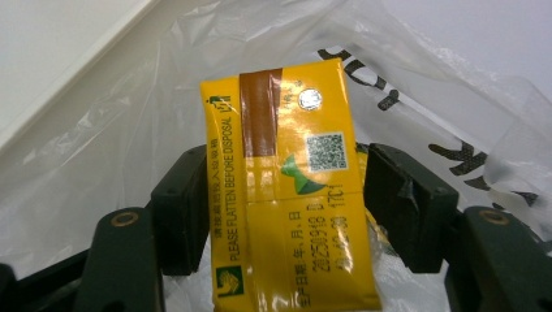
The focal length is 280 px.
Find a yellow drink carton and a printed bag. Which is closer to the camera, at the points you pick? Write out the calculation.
Yellow drink carton: pixel (287, 195), depth ≈ 6.9 cm
Printed bag: pixel (116, 117), depth ≈ 12.6 cm
Comparison: 6.9 < 12.6
Closer to the camera: yellow drink carton
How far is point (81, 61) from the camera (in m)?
0.117
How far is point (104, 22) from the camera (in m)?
0.213
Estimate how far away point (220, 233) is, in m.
0.070
